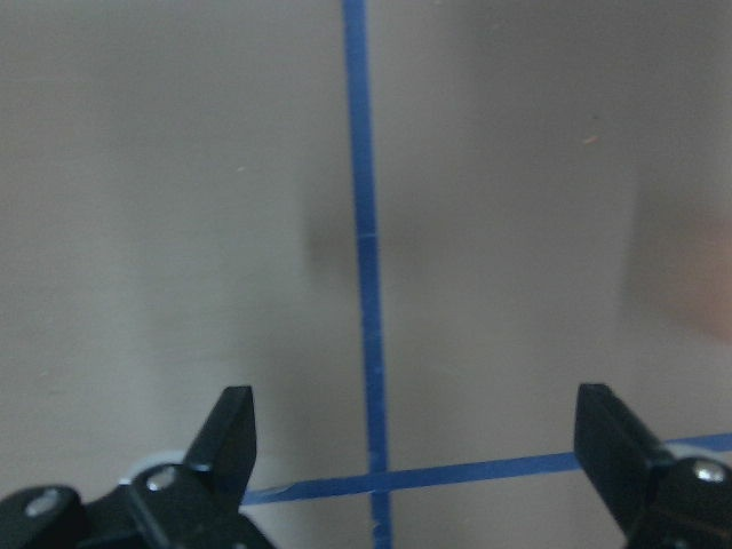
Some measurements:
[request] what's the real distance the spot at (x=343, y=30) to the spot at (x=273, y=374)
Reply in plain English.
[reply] 157 millimeters or so.
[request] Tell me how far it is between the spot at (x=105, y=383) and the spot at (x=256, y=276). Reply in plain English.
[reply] I get 87 millimeters.
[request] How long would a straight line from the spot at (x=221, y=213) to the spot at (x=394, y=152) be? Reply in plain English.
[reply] Best guess: 81 millimeters.
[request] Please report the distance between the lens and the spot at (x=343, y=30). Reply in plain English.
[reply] Maybe 228 millimeters.
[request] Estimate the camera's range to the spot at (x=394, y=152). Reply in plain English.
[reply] About 237 millimeters.
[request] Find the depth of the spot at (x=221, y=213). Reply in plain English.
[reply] I'd estimate 238 millimeters.
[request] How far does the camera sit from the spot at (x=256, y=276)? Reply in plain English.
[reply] I'd estimate 243 millimeters.
